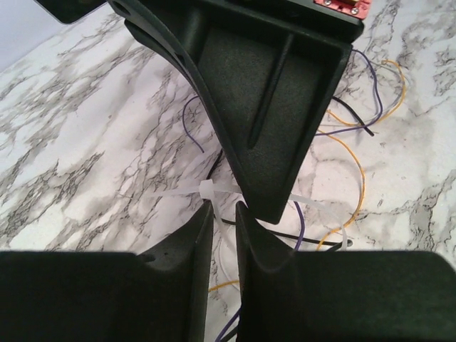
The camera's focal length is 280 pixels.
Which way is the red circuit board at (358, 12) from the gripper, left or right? right
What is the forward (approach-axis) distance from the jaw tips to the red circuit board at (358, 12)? 2.3 centimetres
